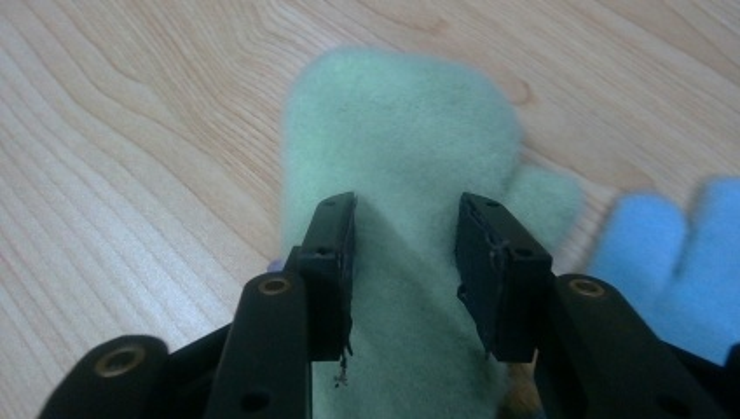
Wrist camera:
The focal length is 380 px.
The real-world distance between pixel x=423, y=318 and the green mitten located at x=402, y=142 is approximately 4.2 centimeters.
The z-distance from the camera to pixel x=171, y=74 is 14.1 centimeters.
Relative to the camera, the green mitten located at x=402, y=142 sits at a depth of 9.4 centimeters.
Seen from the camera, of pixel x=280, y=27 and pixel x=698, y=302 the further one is pixel x=280, y=27.
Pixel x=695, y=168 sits 12.2 centimeters from the camera.
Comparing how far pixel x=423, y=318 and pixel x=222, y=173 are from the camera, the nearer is pixel x=423, y=318.
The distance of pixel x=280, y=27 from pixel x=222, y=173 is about 6.2 centimeters.
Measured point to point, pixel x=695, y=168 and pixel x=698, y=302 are 4.6 centimeters apart.
